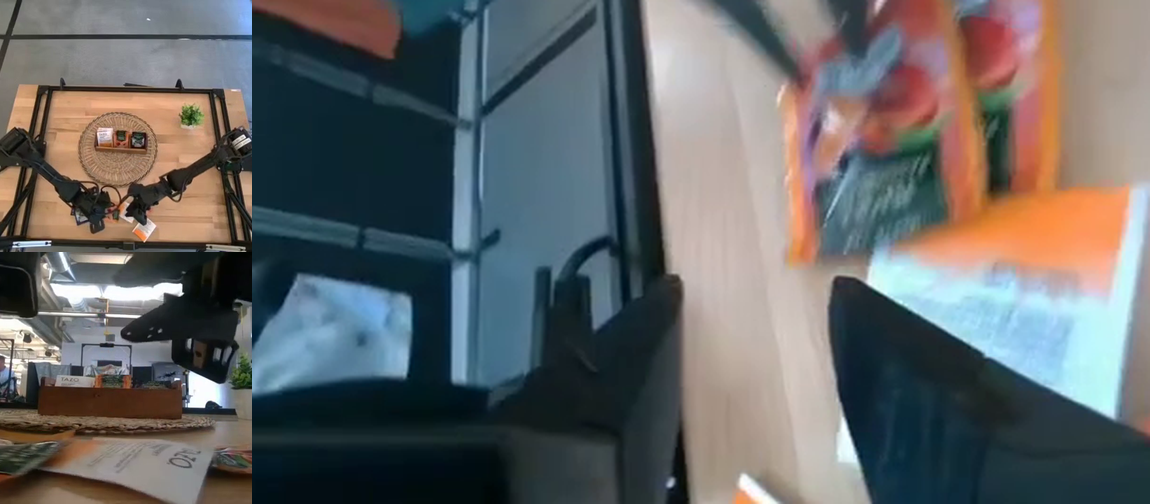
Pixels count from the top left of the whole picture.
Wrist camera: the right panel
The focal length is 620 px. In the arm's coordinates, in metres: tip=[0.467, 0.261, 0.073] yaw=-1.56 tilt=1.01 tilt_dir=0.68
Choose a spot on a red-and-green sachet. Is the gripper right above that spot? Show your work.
Red-and-green sachet: at (914, 111)
Spot straight below the gripper: (957, 363)
Offset right in the image ≈ 0.000 m
Offset up in the image ≈ 0.073 m
Image right, in the arm's axes = (cos(yaw), sin(yaw)) = (cos(-1.56), sin(-1.56)) = (0.011, -1.000)
Image up, in the arm's axes = (-sin(yaw), cos(yaw)) = (1.000, 0.011)
Move = offset right × image right + offset up × image up = 0.000 × (0.011, -1.000) + 0.073 × (1.000, 0.011) = (0.073, 0.001) m
New position = tip + move = (0.467, 0.261) + (0.073, 0.001) = (0.540, 0.262) m
Length of the move = √(0.073² + 0.001²) = 0.073 m
Lined up (within 0.02 m)? 0.073 ≥ 0.02, so no
